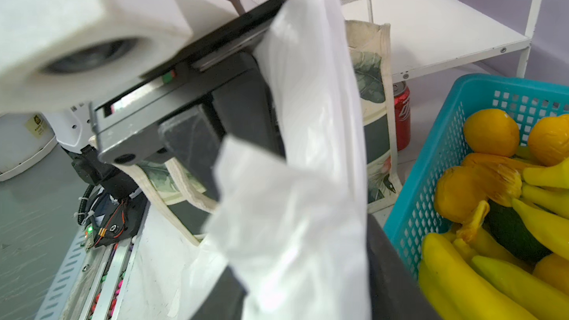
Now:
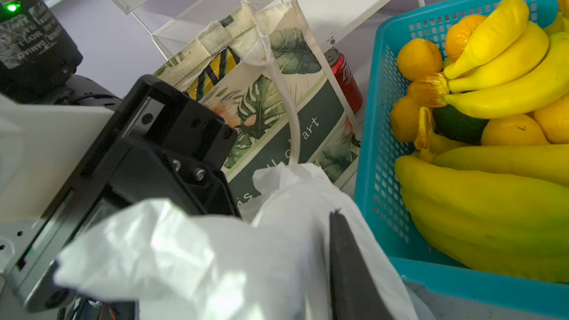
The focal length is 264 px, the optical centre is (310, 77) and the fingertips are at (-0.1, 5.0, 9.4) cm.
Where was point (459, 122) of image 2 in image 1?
[517, 231]
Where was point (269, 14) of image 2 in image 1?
[355, 27]
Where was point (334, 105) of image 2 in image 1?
[382, 141]
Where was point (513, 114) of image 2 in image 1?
out of view
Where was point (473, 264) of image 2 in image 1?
out of view
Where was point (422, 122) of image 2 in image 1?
[477, 217]
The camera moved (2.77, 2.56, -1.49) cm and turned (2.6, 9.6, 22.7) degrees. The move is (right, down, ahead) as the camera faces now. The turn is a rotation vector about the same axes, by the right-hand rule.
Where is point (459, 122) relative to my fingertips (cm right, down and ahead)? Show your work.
Match in image 1: (517, 231)
Lens distortion: small, but non-square pixels can throw off triangulation
Estimated depth: about 29.8 cm
Right of the camera: about 16.8 cm
Down from the camera: about 4.7 cm
Offset = (right, down, depth) - fingertips = (16.8, 4.7, 29.8) - (-0.1, 5.0, 9.4) = (16.9, -0.3, 20.4) cm
If I closed now, would that point be between the fingertips? no
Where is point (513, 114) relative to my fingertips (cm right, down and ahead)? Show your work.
Match in image 1: out of view, so can't triangulate
Estimated depth: about 25.8 cm
Right of the camera: about 19.8 cm
Down from the camera: about 3.4 cm
Offset = (right, down, depth) - fingertips = (19.8, 3.4, 25.8) - (-0.1, 5.0, 9.4) = (19.9, -1.6, 16.4) cm
If I closed now, would that point be between the fingertips? no
